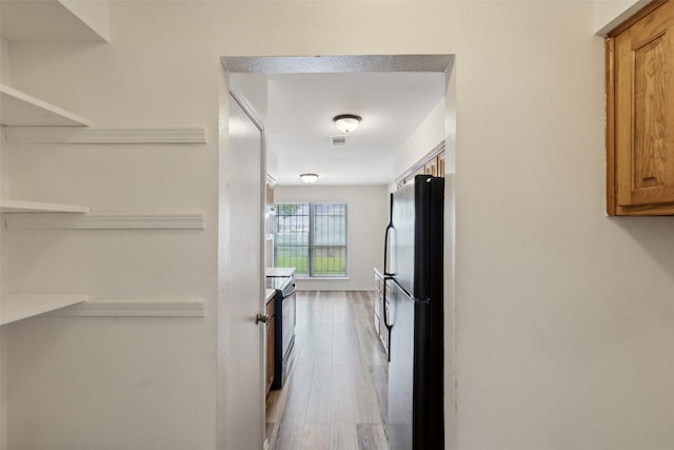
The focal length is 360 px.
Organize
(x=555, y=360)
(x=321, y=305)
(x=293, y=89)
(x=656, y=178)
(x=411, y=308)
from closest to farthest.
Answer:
(x=656, y=178) → (x=555, y=360) → (x=411, y=308) → (x=293, y=89) → (x=321, y=305)

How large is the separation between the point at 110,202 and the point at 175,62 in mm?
531

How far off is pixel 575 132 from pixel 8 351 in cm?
206

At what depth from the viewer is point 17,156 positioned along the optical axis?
121cm

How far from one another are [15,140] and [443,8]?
1503 millimetres

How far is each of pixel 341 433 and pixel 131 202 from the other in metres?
2.13

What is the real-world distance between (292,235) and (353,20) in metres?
7.19

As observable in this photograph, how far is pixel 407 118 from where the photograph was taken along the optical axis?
3236mm

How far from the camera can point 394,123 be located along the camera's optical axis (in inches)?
134

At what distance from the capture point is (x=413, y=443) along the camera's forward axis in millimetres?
1634

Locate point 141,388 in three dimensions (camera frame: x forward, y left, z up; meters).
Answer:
(1.23, 0.67, -0.56)

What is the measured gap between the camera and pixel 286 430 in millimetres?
2557

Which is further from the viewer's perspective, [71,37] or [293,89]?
[293,89]

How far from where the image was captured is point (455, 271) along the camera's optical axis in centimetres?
119

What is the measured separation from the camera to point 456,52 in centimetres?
120

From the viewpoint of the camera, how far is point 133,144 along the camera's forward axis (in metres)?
1.23

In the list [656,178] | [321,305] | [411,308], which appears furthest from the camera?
[321,305]

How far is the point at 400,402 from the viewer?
1906 millimetres

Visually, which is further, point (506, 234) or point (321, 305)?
point (321, 305)

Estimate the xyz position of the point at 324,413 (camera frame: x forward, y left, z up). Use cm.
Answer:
(279, 9, -147)

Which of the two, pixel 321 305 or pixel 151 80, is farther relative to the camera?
pixel 321 305

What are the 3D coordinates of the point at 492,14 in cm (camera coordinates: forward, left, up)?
(120, -52, 70)

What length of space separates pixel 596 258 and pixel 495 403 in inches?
23.1
